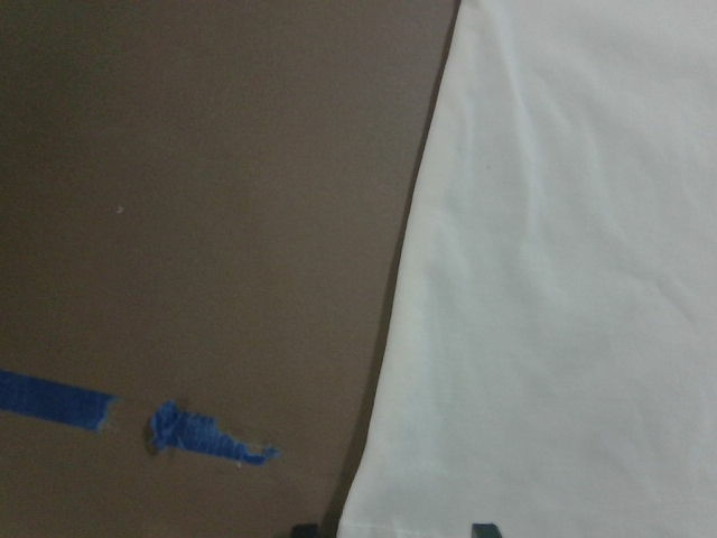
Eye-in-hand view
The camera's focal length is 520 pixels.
Compute the depth of the point at column 10, row 109 in camera coordinates.
1. 15 centimetres 2. 23 centimetres
1. 15 centimetres
Is the point at column 74, row 121 at less than 8.6 centimetres from the camera?
1. Yes 2. No
2. No
Can you measure the point at column 164, row 167 to the point at column 74, row 121 in cm? Round it.
3 centimetres
distance the point at column 14, row 24 and the point at column 216, row 231
1. 5 centimetres 2. 8 centimetres 3. 3 centimetres 4. 2 centimetres
2. 8 centimetres
Guess how far the point at column 164, row 167 is from the lens.
1. 16 centimetres 2. 24 centimetres
1. 16 centimetres
please estimate depth for the point at column 14, row 24
1. 15 centimetres 2. 22 centimetres
1. 15 centimetres
